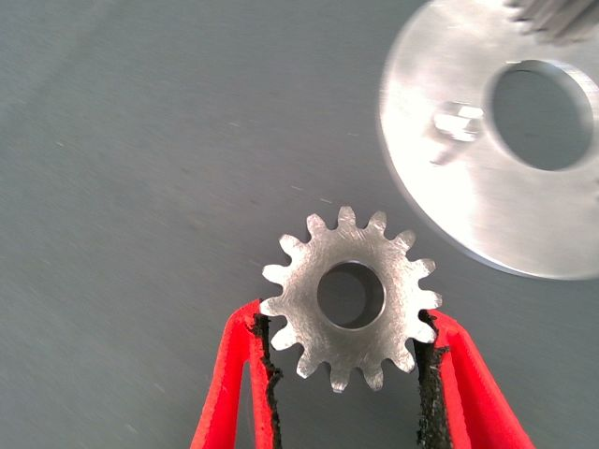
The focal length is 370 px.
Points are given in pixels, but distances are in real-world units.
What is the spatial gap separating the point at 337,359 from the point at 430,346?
2.1 cm

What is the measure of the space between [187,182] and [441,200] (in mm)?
96

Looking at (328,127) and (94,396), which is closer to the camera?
(94,396)

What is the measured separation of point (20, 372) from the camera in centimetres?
12.0

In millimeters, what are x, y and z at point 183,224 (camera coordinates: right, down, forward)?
(-45, -1, 134)

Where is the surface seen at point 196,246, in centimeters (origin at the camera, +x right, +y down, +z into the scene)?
(-4.0, 0.7, 13.2)

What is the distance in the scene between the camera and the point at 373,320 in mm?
80

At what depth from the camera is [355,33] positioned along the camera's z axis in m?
0.15

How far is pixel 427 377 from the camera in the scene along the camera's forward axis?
76 mm

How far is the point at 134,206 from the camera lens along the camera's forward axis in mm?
134

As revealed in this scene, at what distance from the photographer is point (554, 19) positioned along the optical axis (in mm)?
145

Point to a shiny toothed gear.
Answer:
(351, 297)

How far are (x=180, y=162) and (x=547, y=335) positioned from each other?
0.15 meters

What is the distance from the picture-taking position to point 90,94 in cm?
14.1

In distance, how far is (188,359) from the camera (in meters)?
0.12

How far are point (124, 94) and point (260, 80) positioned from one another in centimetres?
5.4

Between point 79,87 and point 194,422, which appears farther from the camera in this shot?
point 79,87
